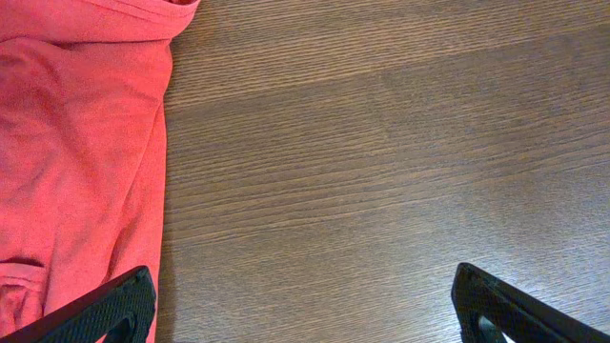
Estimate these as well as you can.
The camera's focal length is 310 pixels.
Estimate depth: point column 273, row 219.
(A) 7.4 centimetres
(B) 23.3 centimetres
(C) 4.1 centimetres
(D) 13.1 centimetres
B
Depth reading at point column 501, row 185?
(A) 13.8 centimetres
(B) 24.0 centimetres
B
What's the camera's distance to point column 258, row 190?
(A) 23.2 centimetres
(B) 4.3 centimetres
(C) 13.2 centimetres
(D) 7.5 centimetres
A
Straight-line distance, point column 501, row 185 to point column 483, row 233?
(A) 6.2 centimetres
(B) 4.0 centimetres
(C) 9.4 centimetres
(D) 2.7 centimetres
B
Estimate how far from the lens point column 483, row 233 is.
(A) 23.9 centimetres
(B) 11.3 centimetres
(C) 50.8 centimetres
A
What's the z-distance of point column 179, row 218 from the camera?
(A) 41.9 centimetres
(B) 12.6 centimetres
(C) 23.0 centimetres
C
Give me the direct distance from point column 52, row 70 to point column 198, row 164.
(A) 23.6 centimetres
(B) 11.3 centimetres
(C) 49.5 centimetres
B
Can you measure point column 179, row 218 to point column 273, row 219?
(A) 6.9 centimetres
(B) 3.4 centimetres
A
